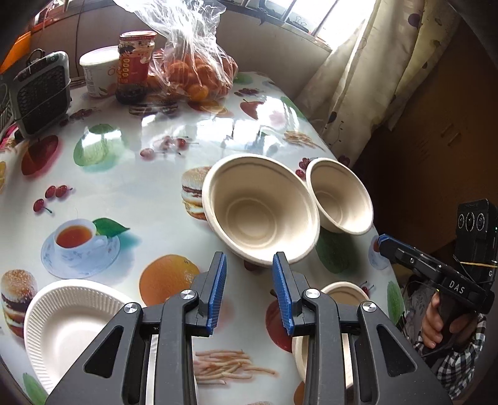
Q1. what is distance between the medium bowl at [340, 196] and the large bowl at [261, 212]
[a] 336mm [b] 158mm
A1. [b] 158mm

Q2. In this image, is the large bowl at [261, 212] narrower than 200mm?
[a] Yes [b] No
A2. [a] Yes

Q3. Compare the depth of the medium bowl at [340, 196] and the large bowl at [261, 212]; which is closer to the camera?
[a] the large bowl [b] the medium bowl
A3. [a] the large bowl

